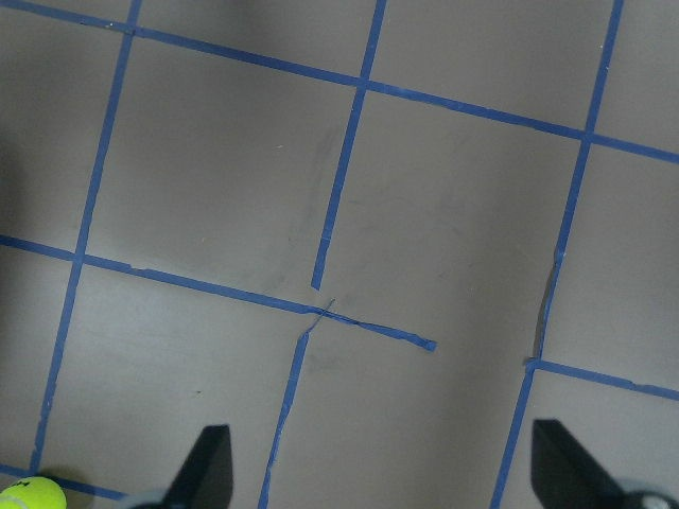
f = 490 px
Point (202,30) is at a depth of 19.6 inches.
The estimated depth of point (358,48) from the camera is 19.7 inches.
Point (549,433) lies at roughly 5.3 inches from the camera.
